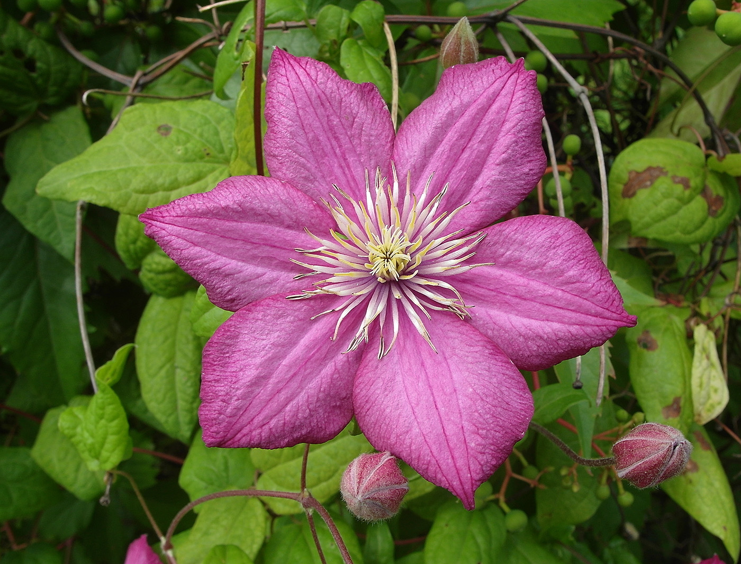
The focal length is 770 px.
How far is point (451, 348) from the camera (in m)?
0.202
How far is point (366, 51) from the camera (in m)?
0.251
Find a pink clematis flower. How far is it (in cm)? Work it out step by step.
Position in the image: (389, 272)
Edges: (215, 301), (589, 242)
Size in the image = √((589 − 215)² + (301 − 242)²) = 379 px
Real size ≈ 10.0 cm
Distance from the camera = focal length × real size ÷ size in the image = 770 × 10.0 ÷ 379 = 20.3 cm
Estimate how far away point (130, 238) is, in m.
0.287
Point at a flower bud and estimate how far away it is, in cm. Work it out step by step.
Position in the image: (651, 454)
Edges: (615, 464), (691, 444)
Size in the image = √((691 − 615)² + (464 − 444)²) = 79 px
Real size ≈ 2.2 cm
Distance from the camera = focal length × real size ÷ size in the image = 770 × 2.2 ÷ 79 = 21.4 cm
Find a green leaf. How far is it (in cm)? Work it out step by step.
Position in the image: (150, 158)
Edges: (42, 195), (233, 128)
Size in the image = √((233 − 42)² + (195 − 128)²) = 202 px
Real size ≈ 7.0 cm
Distance from the camera = focal length × real size ÷ size in the image = 770 × 7.0 ÷ 202 = 26.7 cm
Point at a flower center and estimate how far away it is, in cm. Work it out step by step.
Position in the image: (390, 260)
Edges: (289, 299), (481, 233)
Size in the image = √((481 − 289)² + (299 − 233)²) = 203 px
Real size ≈ 5.5 cm
Distance from the camera = focal length × real size ÷ size in the image = 770 × 5.5 ÷ 203 = 20.9 cm
